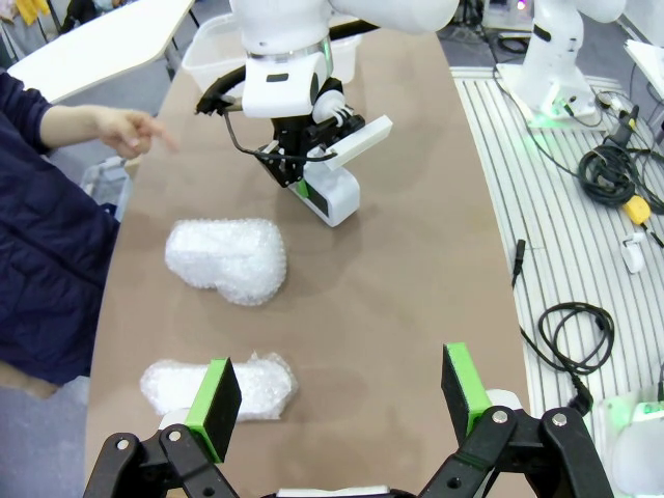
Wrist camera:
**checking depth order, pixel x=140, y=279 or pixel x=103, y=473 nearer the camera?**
pixel x=103, y=473

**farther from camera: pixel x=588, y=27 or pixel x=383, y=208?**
pixel x=588, y=27

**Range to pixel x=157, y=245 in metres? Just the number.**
0.54

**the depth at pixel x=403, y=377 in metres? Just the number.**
0.42

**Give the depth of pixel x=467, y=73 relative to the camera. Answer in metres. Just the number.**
0.86

